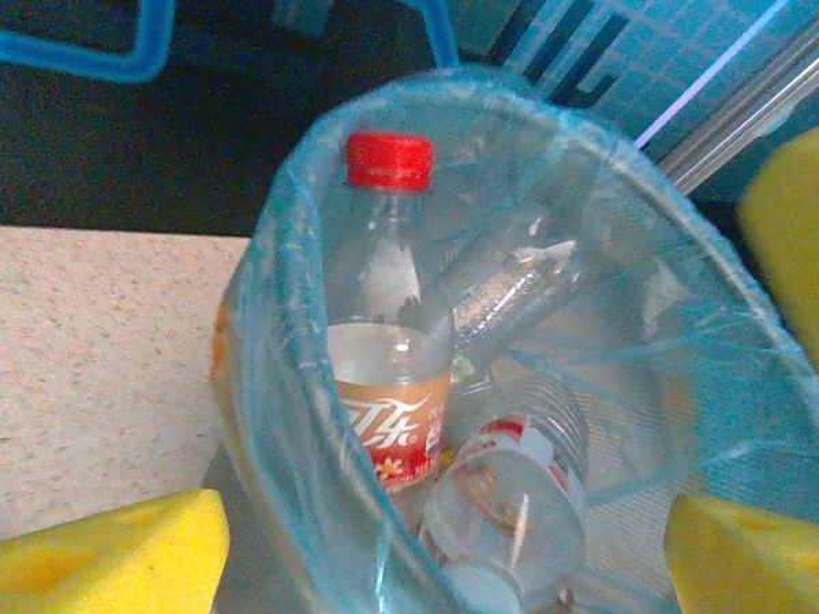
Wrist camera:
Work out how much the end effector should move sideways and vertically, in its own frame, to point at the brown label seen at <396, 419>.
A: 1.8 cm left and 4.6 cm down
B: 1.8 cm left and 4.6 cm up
A
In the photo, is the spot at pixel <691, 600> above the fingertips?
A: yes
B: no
B
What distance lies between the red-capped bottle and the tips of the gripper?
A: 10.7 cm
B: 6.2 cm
A
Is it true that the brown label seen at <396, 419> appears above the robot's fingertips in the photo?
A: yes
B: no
A
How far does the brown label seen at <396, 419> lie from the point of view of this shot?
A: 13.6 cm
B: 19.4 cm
B
